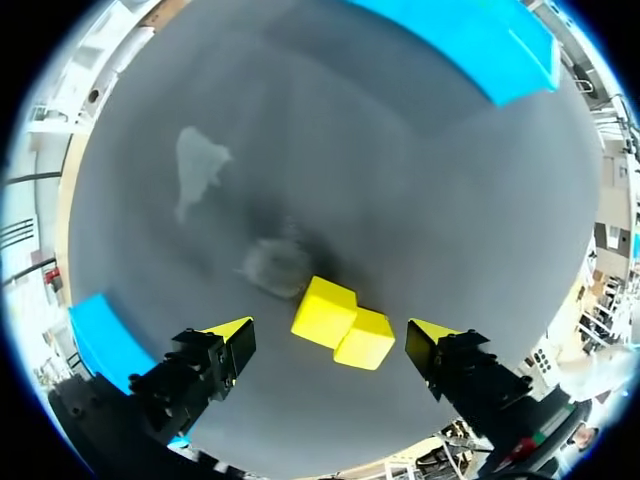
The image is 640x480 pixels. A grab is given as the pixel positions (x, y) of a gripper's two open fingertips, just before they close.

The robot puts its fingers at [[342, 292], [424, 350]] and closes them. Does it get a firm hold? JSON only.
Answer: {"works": false, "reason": "finger_hits_object"}

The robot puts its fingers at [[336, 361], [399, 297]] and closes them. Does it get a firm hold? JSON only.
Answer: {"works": true}

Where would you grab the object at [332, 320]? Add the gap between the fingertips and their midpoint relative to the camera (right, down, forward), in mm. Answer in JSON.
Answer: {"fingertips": [[312, 344], [379, 288]], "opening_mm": 65, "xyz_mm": [10, 51, 139]}

